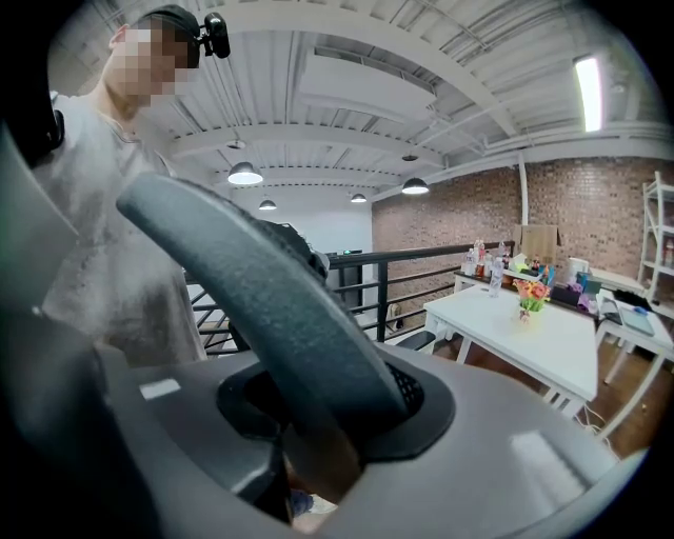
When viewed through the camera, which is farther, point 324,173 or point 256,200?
point 256,200

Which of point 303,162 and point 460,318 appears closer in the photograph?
point 460,318

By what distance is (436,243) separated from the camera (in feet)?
12.613

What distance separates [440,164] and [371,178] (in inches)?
84.74

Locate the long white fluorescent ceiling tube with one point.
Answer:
(585, 93)

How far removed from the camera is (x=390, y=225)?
5756 millimetres

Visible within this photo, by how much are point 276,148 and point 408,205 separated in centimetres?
405.7

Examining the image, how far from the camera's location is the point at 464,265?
1.214 metres

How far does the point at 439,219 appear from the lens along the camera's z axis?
11.942 feet

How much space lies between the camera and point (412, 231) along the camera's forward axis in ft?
15.368

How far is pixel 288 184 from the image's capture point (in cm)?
538.8

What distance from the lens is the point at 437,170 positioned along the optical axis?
3.442m

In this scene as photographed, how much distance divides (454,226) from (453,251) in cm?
270.2

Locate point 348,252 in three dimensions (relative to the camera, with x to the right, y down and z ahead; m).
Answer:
(0.413, -0.578, 6.741)

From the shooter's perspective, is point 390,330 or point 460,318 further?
point 390,330

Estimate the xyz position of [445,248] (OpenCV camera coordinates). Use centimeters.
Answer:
(96.6, -15.0, 126.9)

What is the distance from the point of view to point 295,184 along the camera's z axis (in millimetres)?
5475

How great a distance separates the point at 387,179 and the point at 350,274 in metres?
4.120
